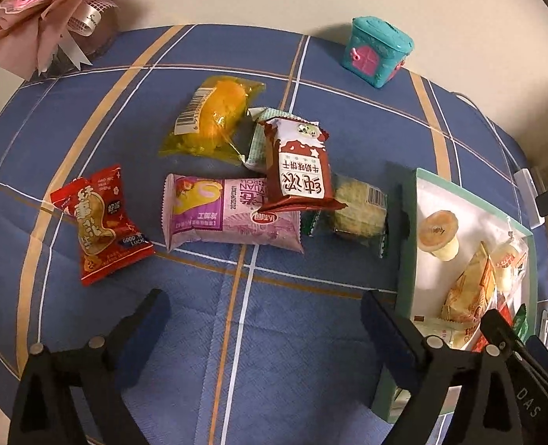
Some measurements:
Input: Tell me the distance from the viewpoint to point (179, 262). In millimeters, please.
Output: 176 millimeters.
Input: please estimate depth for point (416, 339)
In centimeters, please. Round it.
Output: 7 centimeters.
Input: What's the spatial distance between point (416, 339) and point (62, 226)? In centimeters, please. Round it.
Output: 28 centimeters.
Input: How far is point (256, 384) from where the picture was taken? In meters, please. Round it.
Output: 0.15 meters.
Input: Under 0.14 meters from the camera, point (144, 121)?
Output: No.
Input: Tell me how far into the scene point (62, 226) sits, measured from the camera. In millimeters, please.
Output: 168 millimeters.
